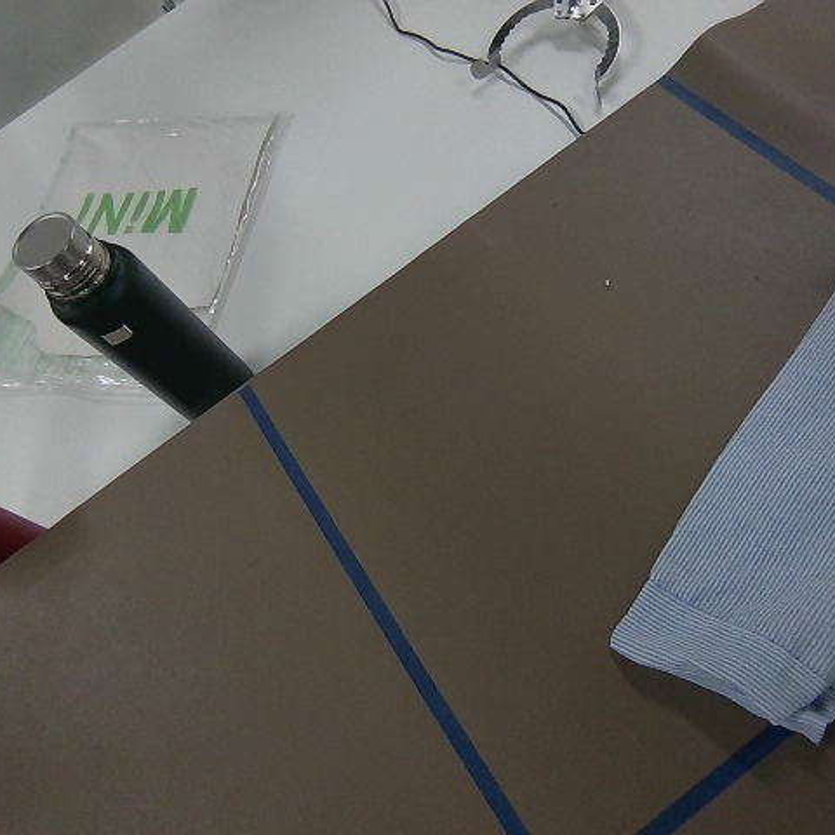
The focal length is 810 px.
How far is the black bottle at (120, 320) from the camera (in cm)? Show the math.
Real size ≈ 6.7 cm
Endpoints: (95, 347), (159, 281)
Size in the image = √((159 - 95)² + (347 - 281)²) = 92 px
Depth = focal length × real size / size in the image = 810 × 6.7 / 92 = 59.0 cm
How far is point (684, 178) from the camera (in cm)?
58.2
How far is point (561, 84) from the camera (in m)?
0.808
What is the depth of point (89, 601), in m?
0.556
